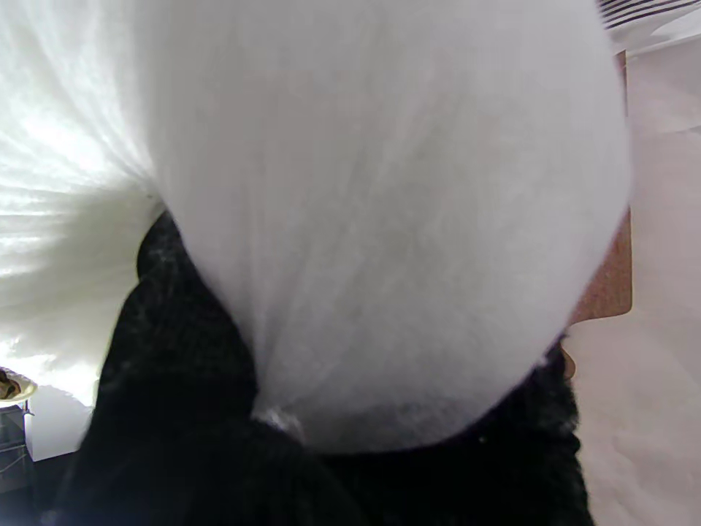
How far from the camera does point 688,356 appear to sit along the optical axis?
33.6 centimetres

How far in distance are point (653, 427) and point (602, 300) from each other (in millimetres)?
119

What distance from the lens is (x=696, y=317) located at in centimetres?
33.6

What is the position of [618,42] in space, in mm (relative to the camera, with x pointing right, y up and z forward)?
(245, 201, 368)

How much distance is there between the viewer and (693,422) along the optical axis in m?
0.329

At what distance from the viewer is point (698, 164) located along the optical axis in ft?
1.125

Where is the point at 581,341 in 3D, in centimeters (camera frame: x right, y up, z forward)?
(22.8, -7.7, 38.8)

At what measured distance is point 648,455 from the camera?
13.60 inches

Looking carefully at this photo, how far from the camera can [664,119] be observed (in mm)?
359

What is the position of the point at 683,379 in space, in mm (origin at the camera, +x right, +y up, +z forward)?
(289, -101, 337)

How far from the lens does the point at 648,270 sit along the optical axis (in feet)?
1.180

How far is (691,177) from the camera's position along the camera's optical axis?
13.59 inches

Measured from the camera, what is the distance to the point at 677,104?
35.3 centimetres
